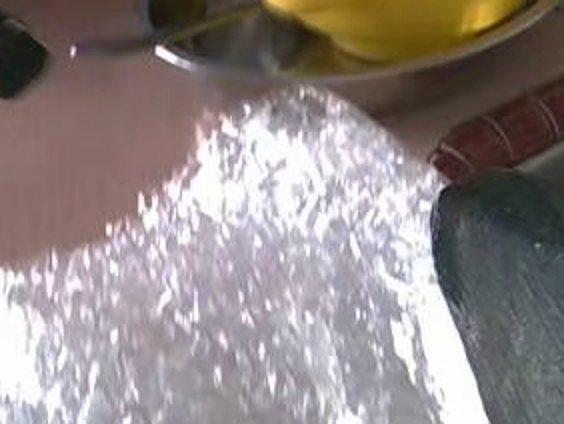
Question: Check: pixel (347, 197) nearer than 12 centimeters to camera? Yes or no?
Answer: no

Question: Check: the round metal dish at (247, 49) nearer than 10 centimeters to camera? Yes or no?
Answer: no

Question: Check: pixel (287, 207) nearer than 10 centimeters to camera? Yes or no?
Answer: no

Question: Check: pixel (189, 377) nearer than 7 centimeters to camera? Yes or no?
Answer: no

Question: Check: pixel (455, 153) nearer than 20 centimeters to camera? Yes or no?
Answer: no

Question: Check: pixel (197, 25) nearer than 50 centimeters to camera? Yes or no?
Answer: yes

